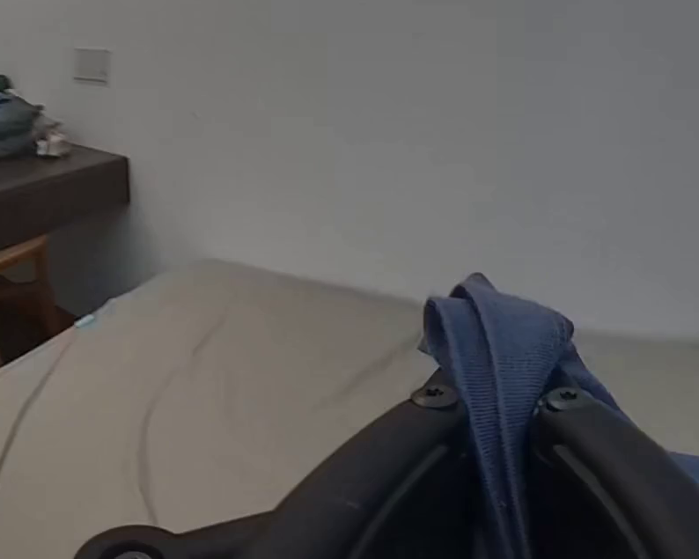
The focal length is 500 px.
[request] Determine the distance from point 401,202 to the blue fabric near 502,383. Roughly is fine. Don't use digits.
[reply] Nine hundred eighty-two millimetres.
[request] The blue fabric near 502,383 is how far from the camera? Roughly is fine. Don't use digits.
[reply] One hundred four millimetres.
[request] quick q: point 251,77 under 600 millimetres from the cam? (yes/no)
[reply] No.
[request] How far is point 158,77 from where the picture was taken? Roughly is fine. Don't use digits.
[reply] One thousand one hundred eighty-three millimetres.
[request] How far away does point 401,202 sit from the point where this was shot? Roughly is fine. Don't use digits.
[reply] One thousand sixty-five millimetres.
[request] What's the distance from my viewpoint to point 91,143? Roughly is fine. Don't use digits.
[reply] One thousand three hundred fifty-nine millimetres.
[request] For point 371,159 and point 552,433, which is farther from the camera?
[reply] Point 371,159.
[request] From this vantage point, how far off is point 342,183? Roughly is fine. Don't use digits.
[reply] One thousand ninety-seven millimetres.
